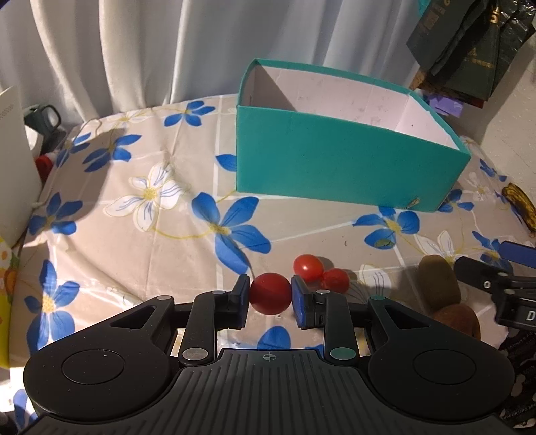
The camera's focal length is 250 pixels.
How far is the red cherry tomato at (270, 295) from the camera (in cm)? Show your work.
Physical size ~ 2.4 cm
Edge pixels: (270, 272), (270, 315)
Apparent size = 315 - 272 = 43 px
Depth = focal length * physical size / apparent size = 250 * 2.4 / 43 = 14.0 cm
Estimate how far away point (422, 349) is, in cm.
5.5
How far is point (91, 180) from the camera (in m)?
0.291
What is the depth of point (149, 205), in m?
0.272
